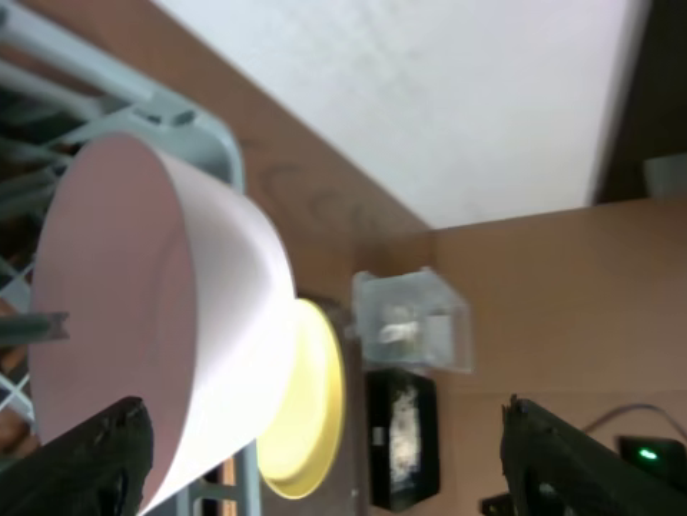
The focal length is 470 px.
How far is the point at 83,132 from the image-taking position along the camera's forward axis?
240 mm

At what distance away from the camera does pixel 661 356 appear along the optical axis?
971 millimetres

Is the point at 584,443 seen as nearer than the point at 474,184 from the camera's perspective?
Yes

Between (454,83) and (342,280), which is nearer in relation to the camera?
(454,83)

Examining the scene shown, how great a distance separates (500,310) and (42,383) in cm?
106.3

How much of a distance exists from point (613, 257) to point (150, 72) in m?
1.021

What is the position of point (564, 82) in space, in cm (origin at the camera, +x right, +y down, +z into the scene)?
(26.0, -20.6, 55.4)

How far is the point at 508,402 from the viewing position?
42.12 inches

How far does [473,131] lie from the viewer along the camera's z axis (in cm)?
65.7

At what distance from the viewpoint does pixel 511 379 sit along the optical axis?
1.077 metres

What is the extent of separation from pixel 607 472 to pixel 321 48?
448mm

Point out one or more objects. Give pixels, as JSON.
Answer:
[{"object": "pinkish-white bowl", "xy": [150, 288]}]

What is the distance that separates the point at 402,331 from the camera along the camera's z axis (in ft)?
2.279

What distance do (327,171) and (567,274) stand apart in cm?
70.1

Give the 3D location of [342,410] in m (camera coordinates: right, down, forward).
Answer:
(-0.001, 0.177, 0.539)

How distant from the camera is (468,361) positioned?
876 millimetres

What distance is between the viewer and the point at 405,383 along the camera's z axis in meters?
0.829

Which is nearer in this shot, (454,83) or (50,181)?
(50,181)
